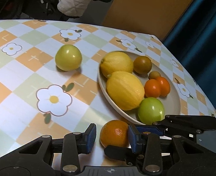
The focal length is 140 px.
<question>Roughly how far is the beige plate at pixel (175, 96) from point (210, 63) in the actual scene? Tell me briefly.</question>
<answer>Roughly 39.8 cm in a straight line.</answer>
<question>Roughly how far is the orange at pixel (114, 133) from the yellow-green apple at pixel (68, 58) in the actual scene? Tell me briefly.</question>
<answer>Roughly 13.7 cm in a straight line.</answer>
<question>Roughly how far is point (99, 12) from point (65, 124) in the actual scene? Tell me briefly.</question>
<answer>Roughly 114.2 cm in a straight line.</answer>
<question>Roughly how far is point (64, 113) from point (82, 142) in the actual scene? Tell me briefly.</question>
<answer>Roughly 9.9 cm in a straight line.</answer>
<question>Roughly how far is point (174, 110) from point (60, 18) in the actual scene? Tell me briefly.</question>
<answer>Roughly 94.2 cm in a straight line.</answer>
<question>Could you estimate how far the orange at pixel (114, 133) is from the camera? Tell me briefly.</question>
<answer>15.9 cm, roughly.</answer>
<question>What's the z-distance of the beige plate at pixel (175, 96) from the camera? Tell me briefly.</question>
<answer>Looks like 29.6 cm.</answer>
